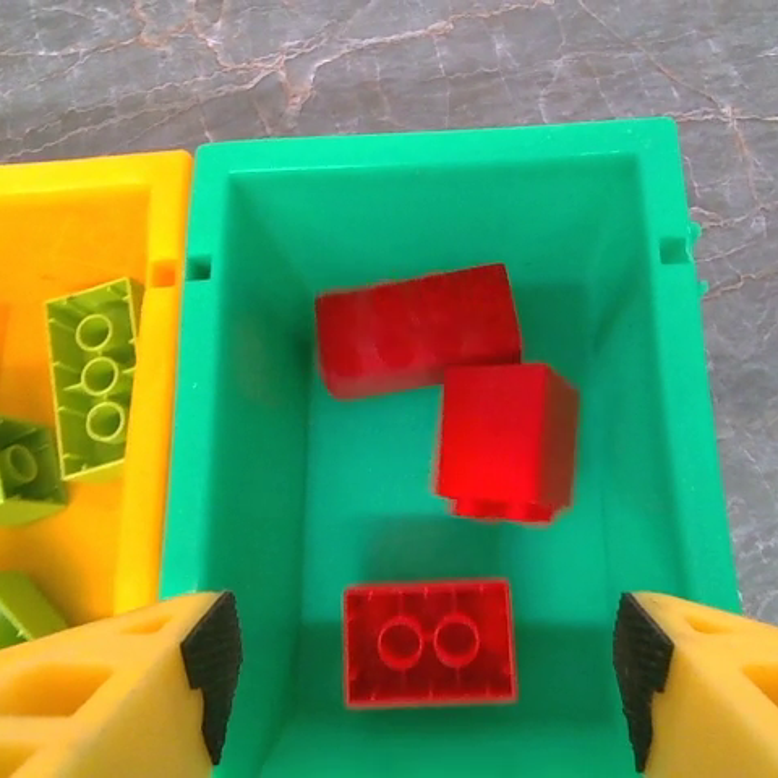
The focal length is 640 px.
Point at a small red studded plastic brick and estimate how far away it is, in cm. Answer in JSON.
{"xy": [427, 644], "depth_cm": 17.9}
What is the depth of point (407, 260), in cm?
19.6
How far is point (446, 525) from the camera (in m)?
0.207
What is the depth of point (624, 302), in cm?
16.8
